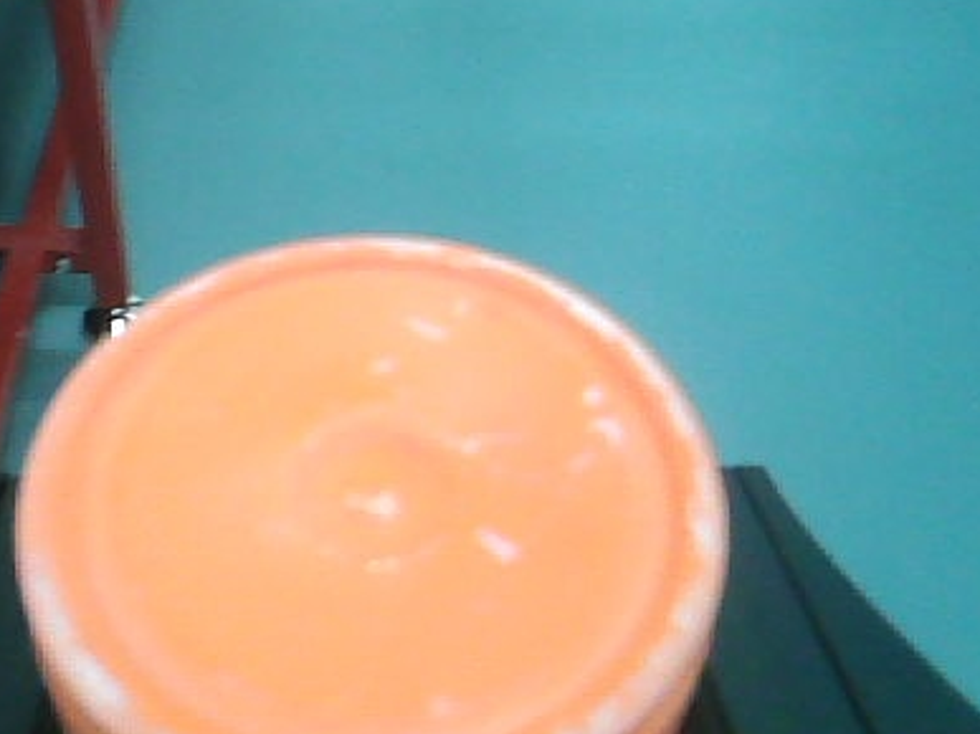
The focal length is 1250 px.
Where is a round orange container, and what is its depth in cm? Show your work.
Pixel: (368, 507)
Opposite edges: (16, 547), (725, 547)
Size in pixels = 725 − 16 = 709 px
Actual size ≈ 5.2 cm
Distance from the camera = focal length × actual size ÷ size in pixels = 1250 × 5.2 ÷ 709 = 9.2 cm
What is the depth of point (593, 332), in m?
0.105
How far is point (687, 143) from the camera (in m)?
1.794
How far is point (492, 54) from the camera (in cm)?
192.3
